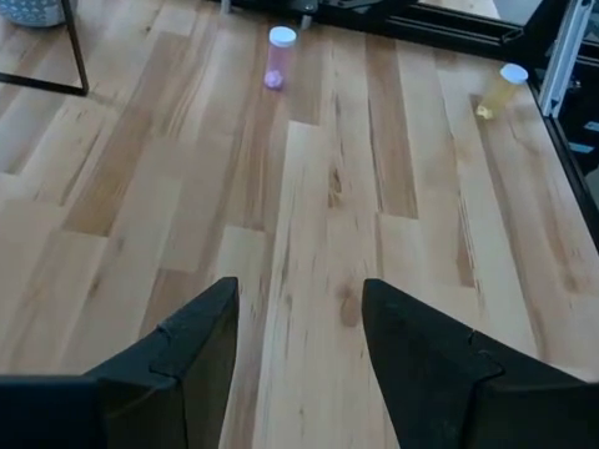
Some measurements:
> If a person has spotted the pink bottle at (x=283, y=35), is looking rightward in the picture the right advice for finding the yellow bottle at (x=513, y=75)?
Yes.
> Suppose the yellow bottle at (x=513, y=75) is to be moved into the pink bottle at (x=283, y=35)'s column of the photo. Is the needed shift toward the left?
Yes.
